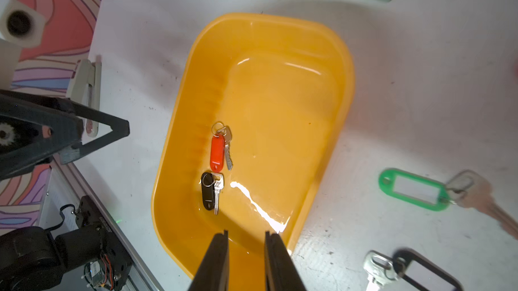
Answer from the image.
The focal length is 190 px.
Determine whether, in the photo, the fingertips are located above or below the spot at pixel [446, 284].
above
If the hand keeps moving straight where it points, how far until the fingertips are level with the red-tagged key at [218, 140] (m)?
approx. 0.160 meters
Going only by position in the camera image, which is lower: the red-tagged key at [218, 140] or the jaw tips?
the jaw tips
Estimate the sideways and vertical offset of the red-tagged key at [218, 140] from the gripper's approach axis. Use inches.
left: 1.7 inches, down: 1.2 inches
